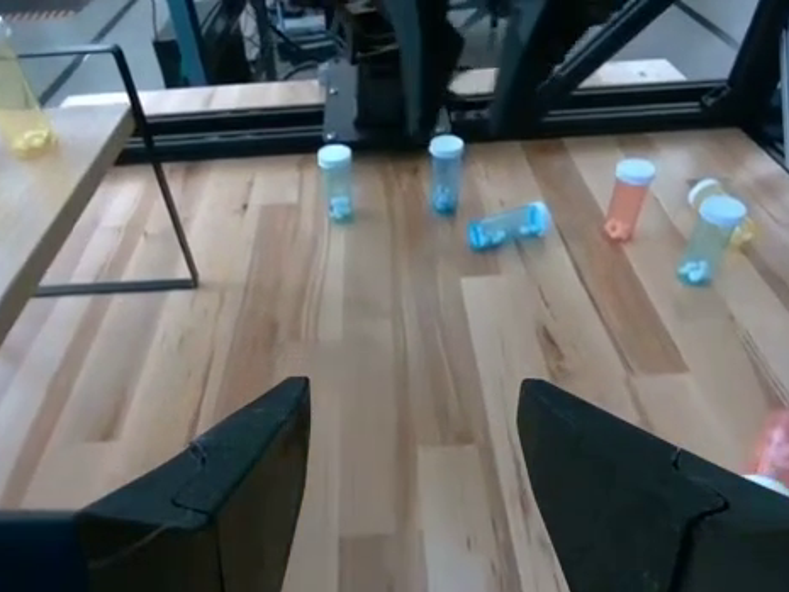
what vertical direction in the picture gets the gripper away from the pink bottle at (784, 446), down or up?
up
Gripper needs to line up with the pink bottle. Right or left?
right
